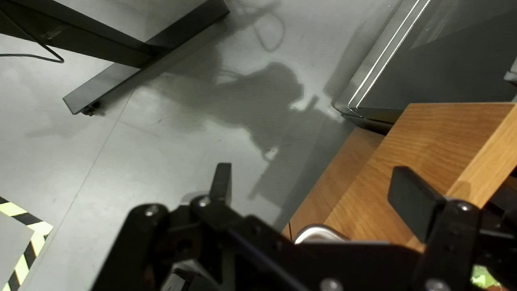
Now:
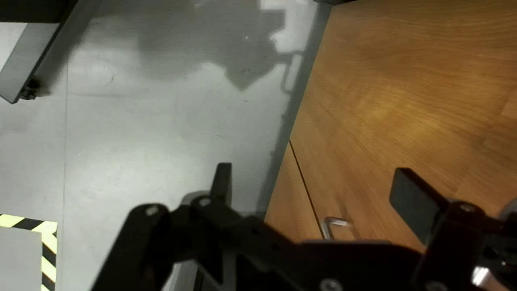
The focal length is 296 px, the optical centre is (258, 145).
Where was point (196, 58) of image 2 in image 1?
[233, 127]
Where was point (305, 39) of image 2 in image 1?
[327, 141]
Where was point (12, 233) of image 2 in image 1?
[9, 222]
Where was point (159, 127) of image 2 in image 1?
[181, 172]
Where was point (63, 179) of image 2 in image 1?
[79, 189]
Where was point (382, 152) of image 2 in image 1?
hidden
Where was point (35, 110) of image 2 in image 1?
[86, 124]
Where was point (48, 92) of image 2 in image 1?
[103, 114]
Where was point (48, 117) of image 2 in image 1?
[93, 133]
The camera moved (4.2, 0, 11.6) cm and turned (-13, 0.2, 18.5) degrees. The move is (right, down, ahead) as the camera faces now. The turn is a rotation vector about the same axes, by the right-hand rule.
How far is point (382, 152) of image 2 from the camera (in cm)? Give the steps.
Match in image 1: hidden, so can't triangulate
Depth by eye ≈ 34.2 cm
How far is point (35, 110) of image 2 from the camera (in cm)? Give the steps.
Match in image 1: (86, 124)
Lens distortion: small
With the camera's turn undone = (86, 124) rotated by (13, -0.2, -18.5) degrees = (72, 114)
Shift in x = 72 - 35 = 37 px
Pixels from centre = 72 - 258 = -186 px
Depth = (focal length × move right - pixels from centre × move ahead) / shift = (296 × 4.2 - (-186) × 11.6) / 37 = (1243.2 - (-2157.6)) / 37 = 3400.8 / 37 = 91.9 cm
